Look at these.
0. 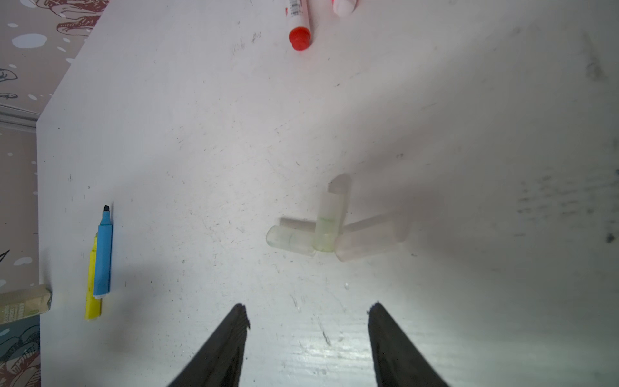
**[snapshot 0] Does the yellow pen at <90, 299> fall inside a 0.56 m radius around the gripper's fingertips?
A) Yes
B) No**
A) Yes

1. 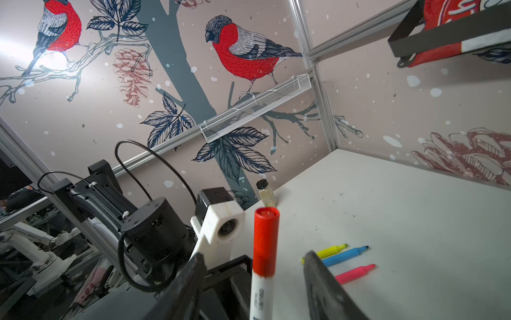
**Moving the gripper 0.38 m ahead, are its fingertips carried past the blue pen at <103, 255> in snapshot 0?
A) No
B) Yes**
B) Yes

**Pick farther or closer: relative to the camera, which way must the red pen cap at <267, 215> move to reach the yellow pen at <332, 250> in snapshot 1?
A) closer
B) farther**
B) farther

